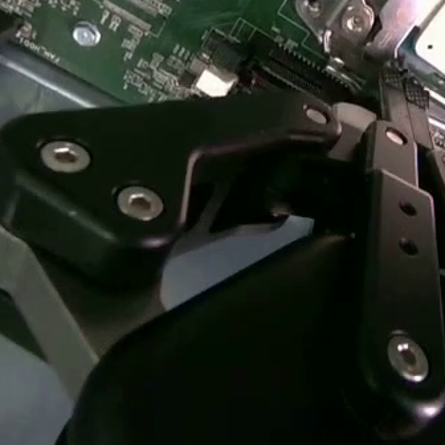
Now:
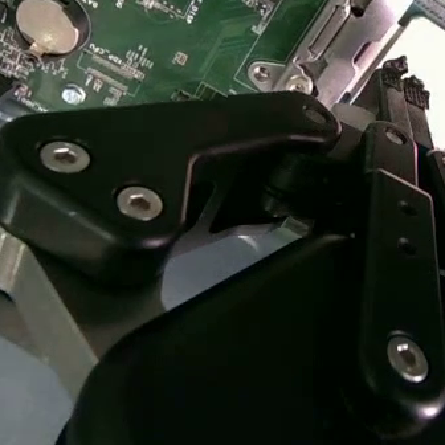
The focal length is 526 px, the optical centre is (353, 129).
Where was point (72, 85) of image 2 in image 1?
[84, 23]
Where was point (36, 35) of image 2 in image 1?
out of view
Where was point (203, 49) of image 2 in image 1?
out of view
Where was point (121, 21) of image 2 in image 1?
out of view
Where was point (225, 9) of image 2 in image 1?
out of view
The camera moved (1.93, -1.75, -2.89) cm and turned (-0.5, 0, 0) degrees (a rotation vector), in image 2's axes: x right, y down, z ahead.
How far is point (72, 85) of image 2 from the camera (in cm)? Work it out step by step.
Same point in image 1: (84, 23)
Lens distortion: small
Corrected for the turn = (84, 23) rotated by (0.5, 0, 0) degrees = (84, 18)
Shift in y = 18 − 85 = -67 px
Pixels from centre = 18 − 129 = -111 px
Depth = (focal length × move down − pixels from centre × move ahead) / shift = (526 × (-1.75) − (-111) × (-2.89)) / (-67) = (-920.5 − 320.79) / (-67) = -1241.29 / (-67) = 18.5 cm
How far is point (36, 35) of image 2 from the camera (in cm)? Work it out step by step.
Same point in image 1: out of view, so can't triangulate
Depth by eye ≈ 16.9 cm
